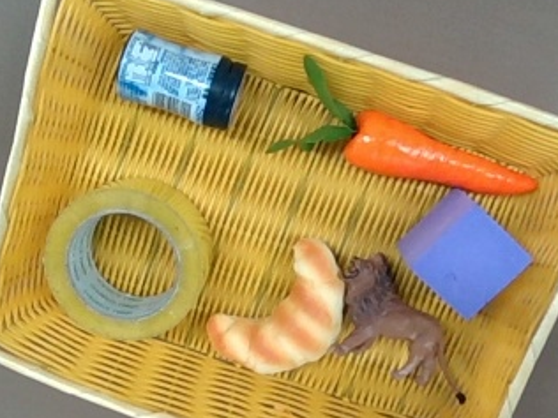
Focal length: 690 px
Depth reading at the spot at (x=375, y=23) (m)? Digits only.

0.494

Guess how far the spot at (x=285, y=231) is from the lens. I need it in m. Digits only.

0.521

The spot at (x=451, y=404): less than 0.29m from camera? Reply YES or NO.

NO

